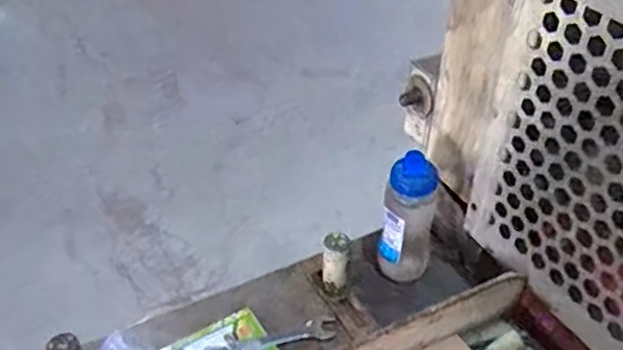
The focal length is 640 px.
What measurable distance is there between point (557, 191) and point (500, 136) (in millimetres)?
96

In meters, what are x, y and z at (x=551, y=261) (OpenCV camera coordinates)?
(0.282, 0.102, 0.753)

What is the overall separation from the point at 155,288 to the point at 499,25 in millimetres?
1734

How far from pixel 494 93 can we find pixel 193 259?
63.85 inches

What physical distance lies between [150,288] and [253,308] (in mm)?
1389

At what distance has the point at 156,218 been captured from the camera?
249.5 centimetres

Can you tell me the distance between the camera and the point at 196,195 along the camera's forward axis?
257.6 cm

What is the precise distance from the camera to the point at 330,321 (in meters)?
0.88

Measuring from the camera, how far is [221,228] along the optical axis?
235.9 centimetres

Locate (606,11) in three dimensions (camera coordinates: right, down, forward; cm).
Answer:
(26.9, -14.9, 58.6)

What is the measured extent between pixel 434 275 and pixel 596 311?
0.912ft

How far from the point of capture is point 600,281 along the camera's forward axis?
0.70 m

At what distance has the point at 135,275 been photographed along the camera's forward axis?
224.7 cm

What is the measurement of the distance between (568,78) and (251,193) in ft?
6.25

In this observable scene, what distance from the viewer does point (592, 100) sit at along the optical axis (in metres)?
0.64

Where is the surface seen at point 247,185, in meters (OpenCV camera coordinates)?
(-0.253, 0.043, 2.531)

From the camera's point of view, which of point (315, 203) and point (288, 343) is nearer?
point (288, 343)

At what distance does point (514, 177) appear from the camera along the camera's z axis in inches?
30.42

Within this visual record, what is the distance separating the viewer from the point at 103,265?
2327mm

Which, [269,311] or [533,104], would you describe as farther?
[269,311]

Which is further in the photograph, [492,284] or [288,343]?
[288,343]

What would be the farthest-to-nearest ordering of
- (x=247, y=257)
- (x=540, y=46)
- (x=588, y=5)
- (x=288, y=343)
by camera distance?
(x=247, y=257) → (x=288, y=343) → (x=540, y=46) → (x=588, y=5)

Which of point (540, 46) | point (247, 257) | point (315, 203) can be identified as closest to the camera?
point (540, 46)
